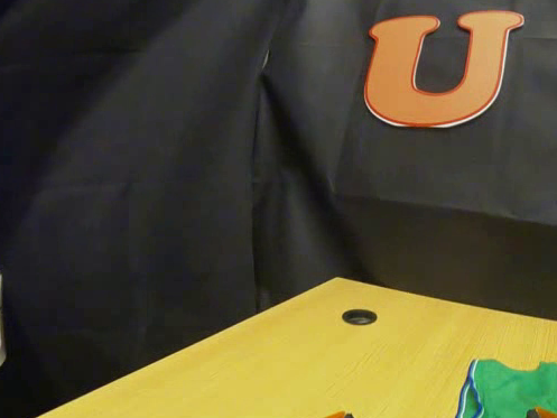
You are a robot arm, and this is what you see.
Input: What distance separates the spot at (178, 213) from the camera?
Output: 735 mm
Input: What distance separates the spot at (356, 131) from the camera?
Output: 650 mm
Input: Give the 3D distance separating the spot at (214, 84) and the spot at (201, 83).
Output: 32 mm
Input: Give an estimate of the distance between the spot at (356, 131) and the spot at (245, 164).
Output: 264 mm
Input: what is distance between the spot at (178, 213) and the spot at (428, 5)
Output: 672 mm
Input: Does the gap between the lens and the spot at (201, 83) exceed 950 mm? Answer yes or no.
Output: no
